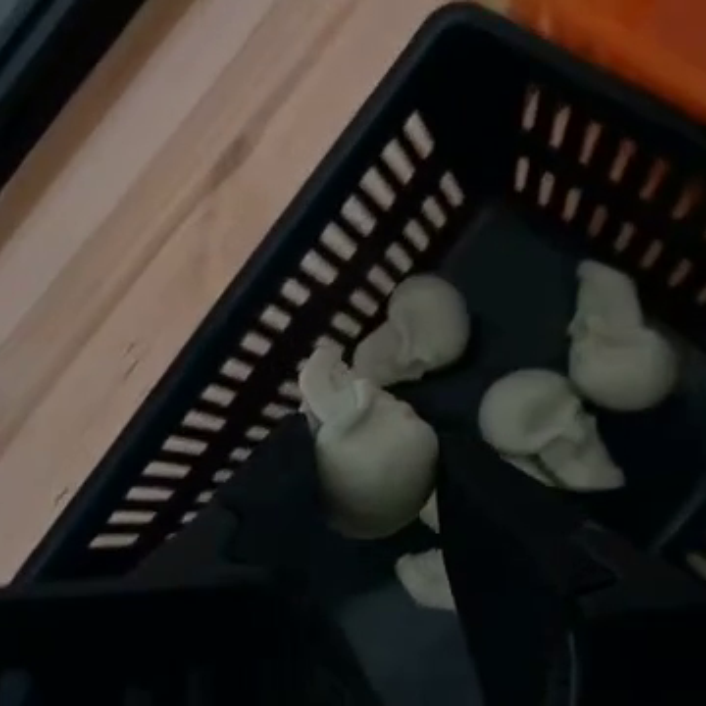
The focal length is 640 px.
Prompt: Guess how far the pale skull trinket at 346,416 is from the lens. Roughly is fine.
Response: around 107 millimetres

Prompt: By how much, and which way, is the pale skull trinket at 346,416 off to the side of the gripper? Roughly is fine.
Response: 10 millimetres to the left

